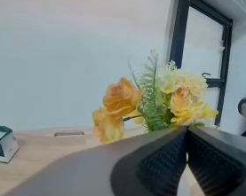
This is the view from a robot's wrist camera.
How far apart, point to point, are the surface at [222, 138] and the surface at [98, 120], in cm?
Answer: They're about 11.8 cm apart.
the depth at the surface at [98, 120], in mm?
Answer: 153 mm.
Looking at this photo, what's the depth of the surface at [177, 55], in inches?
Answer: Estimated at 38.4 in.
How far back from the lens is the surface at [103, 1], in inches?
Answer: Depth: 29.7 in.
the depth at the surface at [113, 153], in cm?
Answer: About 8.7 cm from the camera.
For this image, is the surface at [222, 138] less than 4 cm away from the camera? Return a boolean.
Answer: False
